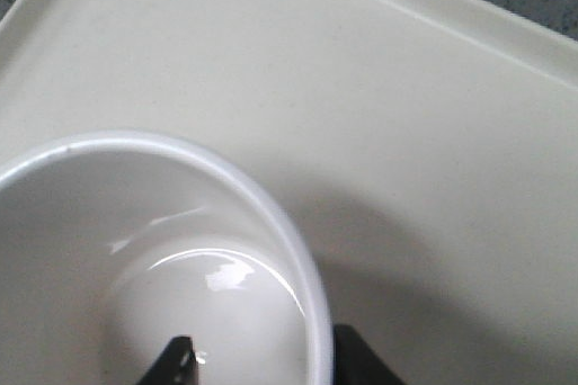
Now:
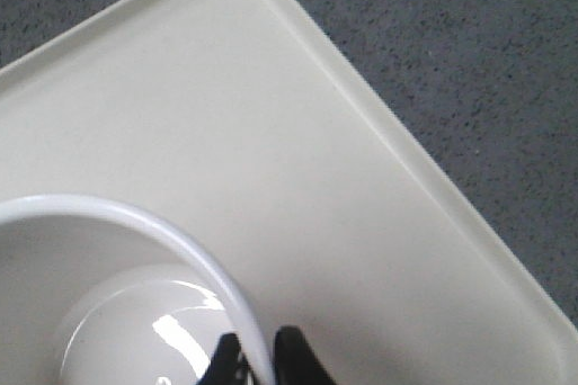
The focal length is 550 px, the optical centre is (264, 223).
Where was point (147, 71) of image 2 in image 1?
[81, 68]
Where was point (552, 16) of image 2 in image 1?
out of view
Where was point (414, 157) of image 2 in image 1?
[471, 19]
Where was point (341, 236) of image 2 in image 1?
[415, 167]
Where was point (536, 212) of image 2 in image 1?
out of view
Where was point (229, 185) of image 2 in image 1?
[235, 163]
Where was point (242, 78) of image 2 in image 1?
[201, 23]
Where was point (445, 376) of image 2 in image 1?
out of view
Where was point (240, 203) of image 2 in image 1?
[259, 179]
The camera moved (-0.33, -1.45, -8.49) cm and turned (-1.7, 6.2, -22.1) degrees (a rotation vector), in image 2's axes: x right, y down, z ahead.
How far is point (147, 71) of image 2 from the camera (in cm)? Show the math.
In image 1: (81, 68)
Lens distortion: small
Corrected for the turn = (81, 68) rotated by (1.7, -6.2, 22.1) degrees = (91, -28)
Shift in y = -28 - 71 = -99 px
Pixels from centre = -28 - 223 = -251 px
Depth = (focal length * move down - pixels from centre * move ahead) / shift = (550 * (-1.45) - (-251) * (-8.49)) / (-99) = (-797.5 - 2130.99) / (-99) = -2928.49 / (-99) = 29.6 cm
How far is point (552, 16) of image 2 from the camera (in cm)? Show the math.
In image 1: out of view, so can't triangulate
Estimated depth ~ 31.3 cm
